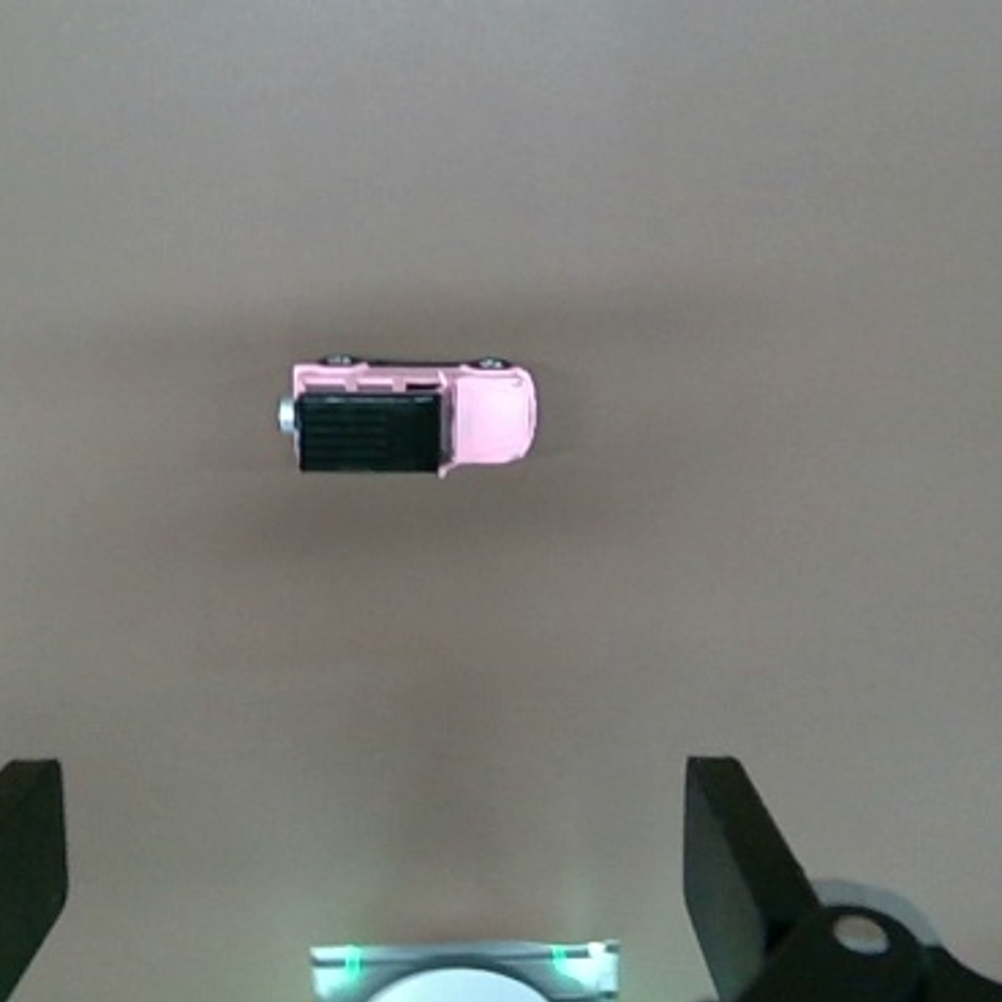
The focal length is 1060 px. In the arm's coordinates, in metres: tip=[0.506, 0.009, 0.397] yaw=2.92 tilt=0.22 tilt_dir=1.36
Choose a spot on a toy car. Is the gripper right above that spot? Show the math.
Toy car: at (360, 412)
Going straight down, the gripper lands at: (420, 261)
Gap right in the picture ≈ -0.030 m
Gap up in the picture ≈ -0.063 m
Picture right, in the arm's axes = (cos(yaw), sin(yaw)) = (cos(2.92), sin(2.92)) = (-0.976, 0.220)
Picture up, in the arm's axes = (-sin(yaw), cos(yaw)) = (-0.220, -0.976)
Move = gap right · picture right + gap up · picture up = -0.030 · (-0.976, 0.220) + (-0.063) · (-0.220, -0.976) = (0.043, 0.055) m
Goal = tip + move = (0.506, 0.009) + (0.043, 0.055) = (0.549, 0.064) m
Distance to move = √(0.043² + 0.055²) = 0.070 m
Lined up (within 0.02 m)? 0.070 ≥ 0.02, so no
